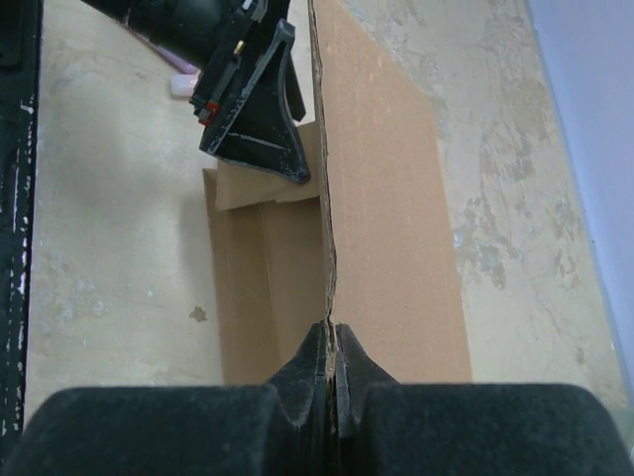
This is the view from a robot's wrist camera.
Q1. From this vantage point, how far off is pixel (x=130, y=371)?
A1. ~39.0 cm

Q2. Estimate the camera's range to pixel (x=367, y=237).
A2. ~21.3 cm

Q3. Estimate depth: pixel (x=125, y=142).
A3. ~44.5 cm

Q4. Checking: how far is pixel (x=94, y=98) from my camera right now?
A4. ~44.7 cm

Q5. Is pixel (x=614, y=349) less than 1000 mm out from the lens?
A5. yep

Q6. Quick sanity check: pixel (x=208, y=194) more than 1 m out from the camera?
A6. nope

